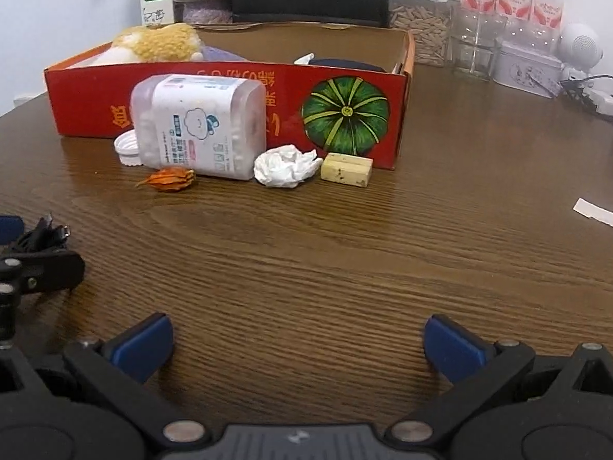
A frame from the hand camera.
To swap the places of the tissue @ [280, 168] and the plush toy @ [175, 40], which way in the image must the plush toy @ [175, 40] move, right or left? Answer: right
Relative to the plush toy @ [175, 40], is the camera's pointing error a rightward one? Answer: yes
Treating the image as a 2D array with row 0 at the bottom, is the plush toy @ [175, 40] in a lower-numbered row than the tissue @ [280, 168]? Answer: no
